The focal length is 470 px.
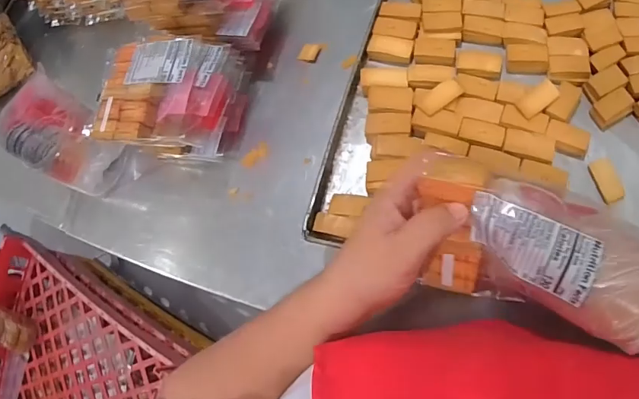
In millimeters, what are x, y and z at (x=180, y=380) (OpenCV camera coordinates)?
(-115, 138, 336)

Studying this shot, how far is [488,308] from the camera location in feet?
1.384

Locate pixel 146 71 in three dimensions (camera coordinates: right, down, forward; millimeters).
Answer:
(-177, -127, 431)

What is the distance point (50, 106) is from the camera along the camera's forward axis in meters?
0.458

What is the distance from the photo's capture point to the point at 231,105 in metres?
0.492

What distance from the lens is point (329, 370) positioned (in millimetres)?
260

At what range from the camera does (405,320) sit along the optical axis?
470mm

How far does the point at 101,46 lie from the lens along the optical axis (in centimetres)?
72.6

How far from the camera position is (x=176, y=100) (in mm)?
432

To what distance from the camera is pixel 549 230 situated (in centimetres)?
22.8

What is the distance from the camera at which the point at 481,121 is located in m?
0.368
